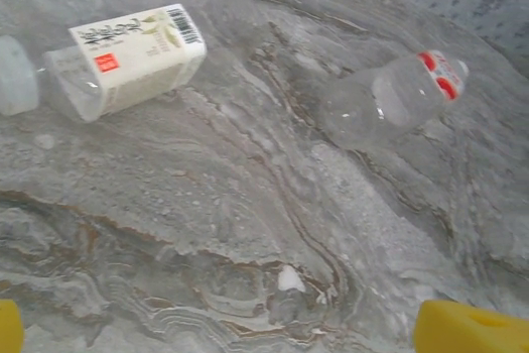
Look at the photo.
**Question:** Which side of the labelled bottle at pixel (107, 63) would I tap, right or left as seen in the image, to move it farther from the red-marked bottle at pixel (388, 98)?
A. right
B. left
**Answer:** A

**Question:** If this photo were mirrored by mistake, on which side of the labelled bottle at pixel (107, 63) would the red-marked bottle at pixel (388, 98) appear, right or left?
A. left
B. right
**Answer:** A

